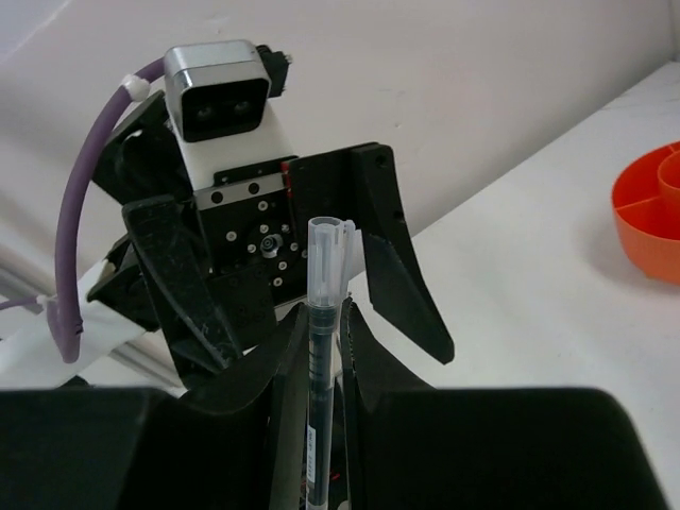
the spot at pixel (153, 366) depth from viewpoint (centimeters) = 73
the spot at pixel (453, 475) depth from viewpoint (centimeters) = 3
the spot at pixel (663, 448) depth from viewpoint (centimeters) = 37
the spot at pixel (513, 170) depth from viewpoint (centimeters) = 71
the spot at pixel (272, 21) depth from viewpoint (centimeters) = 55
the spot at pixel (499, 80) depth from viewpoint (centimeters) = 66
